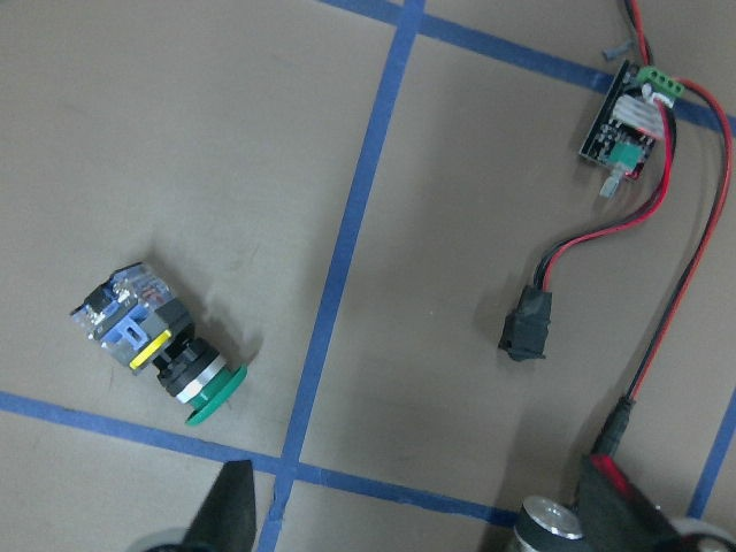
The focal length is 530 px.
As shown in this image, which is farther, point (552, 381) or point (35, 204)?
point (552, 381)

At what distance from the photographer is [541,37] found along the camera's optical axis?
265 millimetres

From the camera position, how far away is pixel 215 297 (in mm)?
275

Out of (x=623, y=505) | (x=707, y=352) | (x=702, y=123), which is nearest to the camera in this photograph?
(x=623, y=505)

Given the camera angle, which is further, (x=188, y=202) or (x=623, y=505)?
(x=188, y=202)

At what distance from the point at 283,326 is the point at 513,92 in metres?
0.167

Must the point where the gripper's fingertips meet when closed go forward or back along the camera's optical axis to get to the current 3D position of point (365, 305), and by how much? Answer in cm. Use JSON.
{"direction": "forward", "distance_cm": 12.0}

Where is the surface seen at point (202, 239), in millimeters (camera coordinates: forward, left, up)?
(269, 85, 19)

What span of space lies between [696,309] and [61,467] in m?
0.354

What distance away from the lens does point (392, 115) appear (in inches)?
10.47

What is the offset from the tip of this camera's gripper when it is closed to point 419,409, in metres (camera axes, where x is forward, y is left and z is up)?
(0.131, -0.014, -0.014)

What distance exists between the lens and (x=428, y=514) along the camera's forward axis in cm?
30.1

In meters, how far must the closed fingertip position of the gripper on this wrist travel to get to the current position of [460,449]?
0.146

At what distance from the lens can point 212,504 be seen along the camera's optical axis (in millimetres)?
121

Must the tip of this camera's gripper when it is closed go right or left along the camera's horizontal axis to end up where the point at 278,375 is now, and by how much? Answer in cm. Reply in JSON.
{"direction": "left", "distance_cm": 6.1}

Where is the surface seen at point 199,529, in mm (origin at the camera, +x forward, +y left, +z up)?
(112, 36, -53)

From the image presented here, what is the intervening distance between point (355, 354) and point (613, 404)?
0.148 meters

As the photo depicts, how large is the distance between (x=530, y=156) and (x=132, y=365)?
0.715 feet

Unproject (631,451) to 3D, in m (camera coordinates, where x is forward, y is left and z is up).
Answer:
(0.304, -0.149, -0.099)

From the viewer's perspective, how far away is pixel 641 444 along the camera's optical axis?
0.304 metres

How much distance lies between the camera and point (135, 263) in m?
0.262

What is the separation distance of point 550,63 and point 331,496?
25.6cm

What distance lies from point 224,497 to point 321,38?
0.214 metres

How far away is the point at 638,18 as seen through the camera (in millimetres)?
264

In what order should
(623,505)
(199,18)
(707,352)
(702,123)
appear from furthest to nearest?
(707,352) > (702,123) > (199,18) > (623,505)

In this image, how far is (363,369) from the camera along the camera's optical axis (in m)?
0.285
